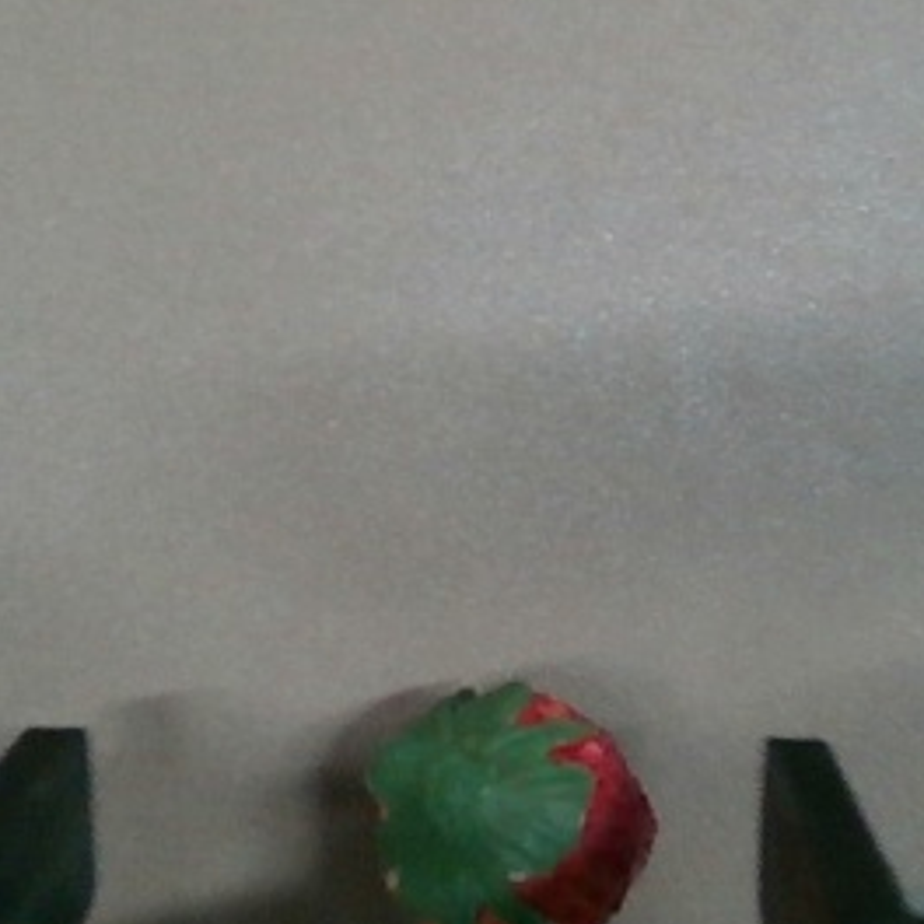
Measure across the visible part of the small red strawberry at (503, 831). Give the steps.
True span ≈ 2.9 cm
Endpoints: (399, 901), (621, 754)
Apparent span = √((621 - 399)² + (901 - 754)²) = 266 px
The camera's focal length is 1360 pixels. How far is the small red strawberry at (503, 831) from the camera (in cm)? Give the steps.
Distance = focal length · true span / apparent span = 1360 · 2.9 / 266 = 14.8 cm
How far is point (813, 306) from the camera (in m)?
0.189
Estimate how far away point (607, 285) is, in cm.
18.2
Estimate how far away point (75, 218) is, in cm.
16.7
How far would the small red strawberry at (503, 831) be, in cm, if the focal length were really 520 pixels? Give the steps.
Distance = focal length · true span / apparent span = 520 · 2.9 / 266 = 5.7 cm
